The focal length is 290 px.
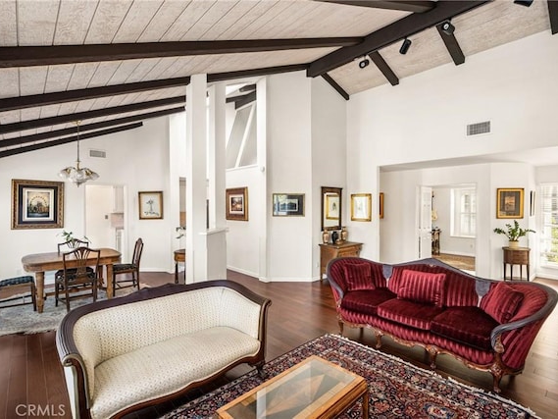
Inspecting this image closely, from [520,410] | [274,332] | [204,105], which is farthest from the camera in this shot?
[204,105]

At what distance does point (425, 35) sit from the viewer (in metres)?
4.87

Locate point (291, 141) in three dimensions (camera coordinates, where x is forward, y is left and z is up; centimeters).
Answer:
(622, -28, 143)

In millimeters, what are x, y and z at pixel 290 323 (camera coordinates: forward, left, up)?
(3963, -162, -1532)

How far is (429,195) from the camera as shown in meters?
7.23

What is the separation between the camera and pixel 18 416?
2254mm

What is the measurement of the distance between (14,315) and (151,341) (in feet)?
10.4

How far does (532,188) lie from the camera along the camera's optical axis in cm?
615

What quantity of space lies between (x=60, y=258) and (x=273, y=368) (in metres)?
3.92

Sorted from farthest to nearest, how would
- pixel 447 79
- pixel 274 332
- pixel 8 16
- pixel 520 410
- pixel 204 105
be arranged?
pixel 447 79
pixel 204 105
pixel 274 332
pixel 520 410
pixel 8 16

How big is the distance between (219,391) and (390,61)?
19.8 feet

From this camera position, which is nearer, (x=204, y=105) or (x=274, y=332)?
(x=274, y=332)

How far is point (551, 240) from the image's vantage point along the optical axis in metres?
6.21

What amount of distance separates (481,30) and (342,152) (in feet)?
10.6

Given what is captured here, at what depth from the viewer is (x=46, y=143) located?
594 cm

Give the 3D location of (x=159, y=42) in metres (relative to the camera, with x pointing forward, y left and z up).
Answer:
(2.86, 1.14, 1.59)

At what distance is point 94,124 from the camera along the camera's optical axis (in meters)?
5.53

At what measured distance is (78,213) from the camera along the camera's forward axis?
6.49 m

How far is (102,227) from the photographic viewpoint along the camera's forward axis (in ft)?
28.7

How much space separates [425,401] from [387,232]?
544cm

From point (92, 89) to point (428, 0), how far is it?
4488mm

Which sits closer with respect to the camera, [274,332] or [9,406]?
[9,406]
